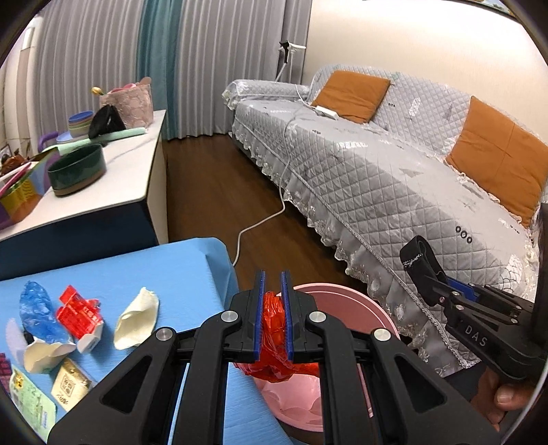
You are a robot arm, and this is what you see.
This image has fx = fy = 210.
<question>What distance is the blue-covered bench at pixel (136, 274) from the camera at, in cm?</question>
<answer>Roughly 27.6 cm from the viewpoint.</answer>
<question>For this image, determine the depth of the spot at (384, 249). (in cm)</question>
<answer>Depth: 51.1 cm.</answer>
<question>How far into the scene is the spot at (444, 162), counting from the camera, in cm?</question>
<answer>I'd estimate 67.2 cm.</answer>
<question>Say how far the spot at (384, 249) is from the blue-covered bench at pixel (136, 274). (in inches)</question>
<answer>Roughly 22.3 in.</answer>
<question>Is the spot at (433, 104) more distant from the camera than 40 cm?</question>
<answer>yep</answer>
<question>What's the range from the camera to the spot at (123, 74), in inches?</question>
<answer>Roughly 45.8 in from the viewpoint.</answer>
